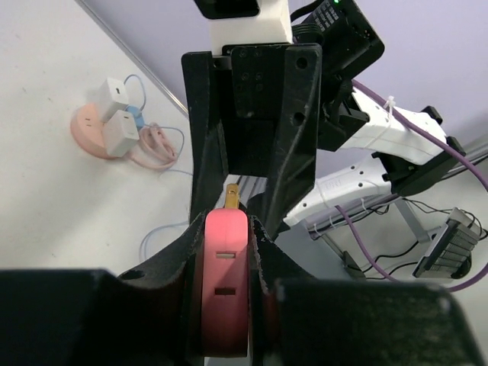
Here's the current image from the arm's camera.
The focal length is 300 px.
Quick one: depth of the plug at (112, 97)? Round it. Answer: 48 cm
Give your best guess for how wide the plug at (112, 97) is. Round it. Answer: 6 cm
